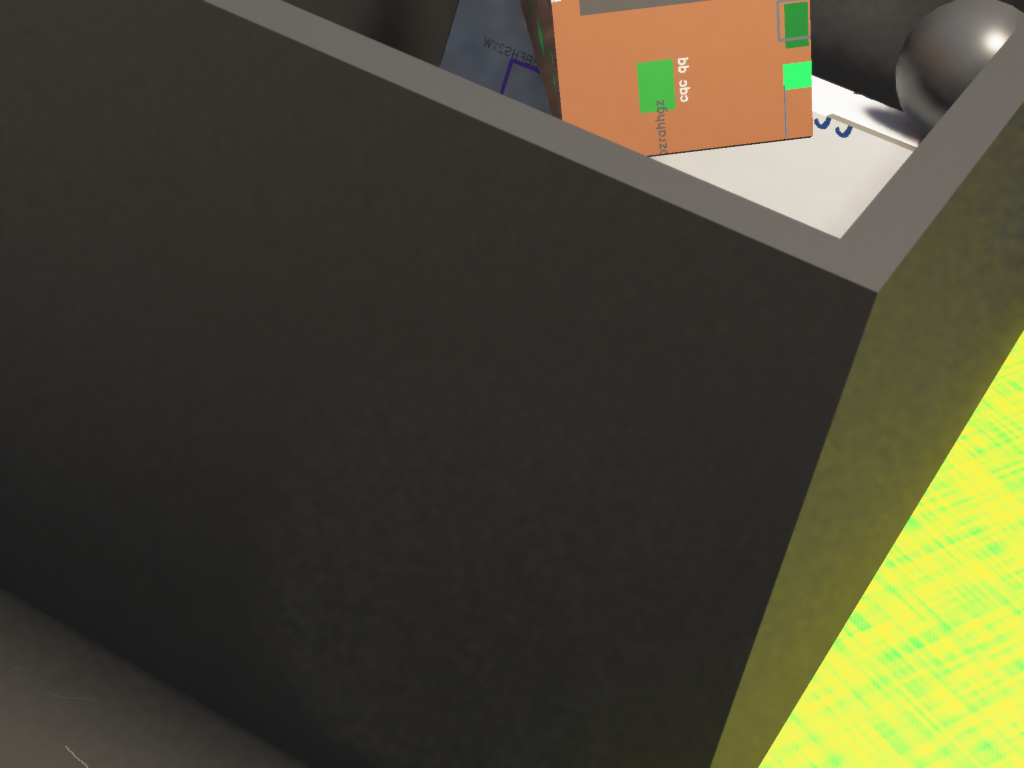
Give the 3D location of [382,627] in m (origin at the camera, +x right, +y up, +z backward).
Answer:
(-0.034, -0.063, -0.467)

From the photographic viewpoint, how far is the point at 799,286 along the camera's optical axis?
0.35 metres

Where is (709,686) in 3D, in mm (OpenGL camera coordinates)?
(46, -70, -419)

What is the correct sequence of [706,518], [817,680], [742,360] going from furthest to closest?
[817,680], [706,518], [742,360]

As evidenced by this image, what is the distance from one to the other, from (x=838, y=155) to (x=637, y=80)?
0.563 ft

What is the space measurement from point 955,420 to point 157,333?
12.09 inches

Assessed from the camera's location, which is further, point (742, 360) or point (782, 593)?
point (782, 593)

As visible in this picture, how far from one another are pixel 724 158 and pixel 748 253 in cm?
33.8

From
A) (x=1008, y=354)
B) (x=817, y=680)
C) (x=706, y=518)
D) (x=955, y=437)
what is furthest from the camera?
(x=1008, y=354)

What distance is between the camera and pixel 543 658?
0.44 meters

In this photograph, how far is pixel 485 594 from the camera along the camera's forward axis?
44.2cm

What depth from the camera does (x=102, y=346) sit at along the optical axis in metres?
0.47

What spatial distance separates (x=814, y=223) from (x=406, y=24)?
0.21 m

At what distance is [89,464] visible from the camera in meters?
0.49

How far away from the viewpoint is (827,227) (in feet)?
2.22

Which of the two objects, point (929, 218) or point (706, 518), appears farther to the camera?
point (706, 518)

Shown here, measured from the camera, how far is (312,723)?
0.50 m

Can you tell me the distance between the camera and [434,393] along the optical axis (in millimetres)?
417

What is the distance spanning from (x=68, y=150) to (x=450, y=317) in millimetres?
109

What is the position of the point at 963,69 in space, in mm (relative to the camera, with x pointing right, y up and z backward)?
(162, 113, -647)

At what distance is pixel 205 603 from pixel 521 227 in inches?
6.87

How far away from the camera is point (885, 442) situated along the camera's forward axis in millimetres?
469
